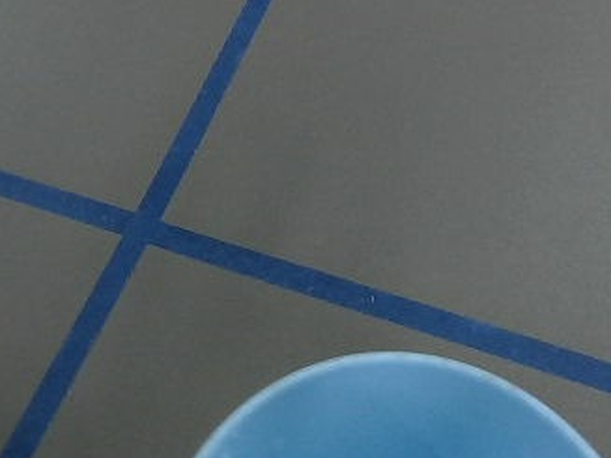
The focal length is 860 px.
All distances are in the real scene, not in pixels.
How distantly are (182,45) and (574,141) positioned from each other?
0.502ft

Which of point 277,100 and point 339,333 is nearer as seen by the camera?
point 339,333

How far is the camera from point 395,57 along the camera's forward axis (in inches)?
13.04

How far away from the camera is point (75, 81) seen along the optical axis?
329 millimetres

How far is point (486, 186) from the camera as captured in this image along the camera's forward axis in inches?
11.98

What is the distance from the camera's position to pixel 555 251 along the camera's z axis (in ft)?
0.958

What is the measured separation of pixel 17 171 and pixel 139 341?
8.2 centimetres

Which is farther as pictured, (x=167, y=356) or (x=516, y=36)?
(x=516, y=36)

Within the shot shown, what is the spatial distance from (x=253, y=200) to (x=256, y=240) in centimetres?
1.5

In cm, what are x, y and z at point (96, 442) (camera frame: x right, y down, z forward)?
(-6.4, 6.5, 26.5)

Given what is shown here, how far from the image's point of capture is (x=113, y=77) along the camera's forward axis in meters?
0.330

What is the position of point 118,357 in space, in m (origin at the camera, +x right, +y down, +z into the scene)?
(-0.060, 0.041, 0.277)

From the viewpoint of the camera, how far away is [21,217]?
0.302m

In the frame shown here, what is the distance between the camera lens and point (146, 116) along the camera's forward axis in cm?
32.0

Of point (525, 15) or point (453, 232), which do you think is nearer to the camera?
point (453, 232)

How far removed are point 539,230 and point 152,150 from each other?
5.52 inches

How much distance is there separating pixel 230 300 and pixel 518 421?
0.147m

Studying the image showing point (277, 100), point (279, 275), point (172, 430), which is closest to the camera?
point (172, 430)

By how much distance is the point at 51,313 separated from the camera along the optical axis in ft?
0.937

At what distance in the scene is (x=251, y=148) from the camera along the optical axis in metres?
0.313

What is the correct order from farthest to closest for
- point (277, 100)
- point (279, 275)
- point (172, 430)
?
1. point (277, 100)
2. point (279, 275)
3. point (172, 430)

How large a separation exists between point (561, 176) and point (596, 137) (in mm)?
23

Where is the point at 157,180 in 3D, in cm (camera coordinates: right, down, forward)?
(-5.3, -1.7, 30.8)
